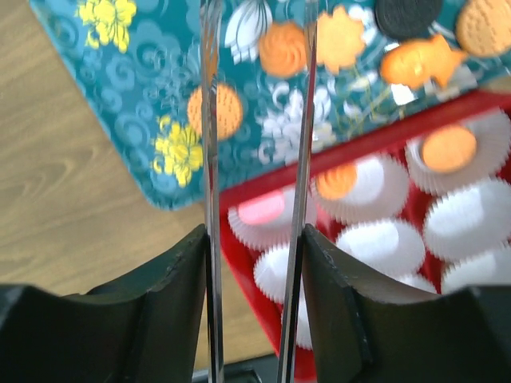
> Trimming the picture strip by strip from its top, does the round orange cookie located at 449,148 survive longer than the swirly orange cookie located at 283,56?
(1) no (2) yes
2
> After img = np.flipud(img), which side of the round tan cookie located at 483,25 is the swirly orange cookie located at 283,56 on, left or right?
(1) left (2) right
1
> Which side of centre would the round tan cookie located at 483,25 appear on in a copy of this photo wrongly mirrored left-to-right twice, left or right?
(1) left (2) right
2
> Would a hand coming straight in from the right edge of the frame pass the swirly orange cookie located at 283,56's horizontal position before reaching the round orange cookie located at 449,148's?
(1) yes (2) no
2
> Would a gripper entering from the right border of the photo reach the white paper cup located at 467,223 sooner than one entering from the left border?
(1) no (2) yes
2
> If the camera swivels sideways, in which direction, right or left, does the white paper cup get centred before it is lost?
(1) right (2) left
1
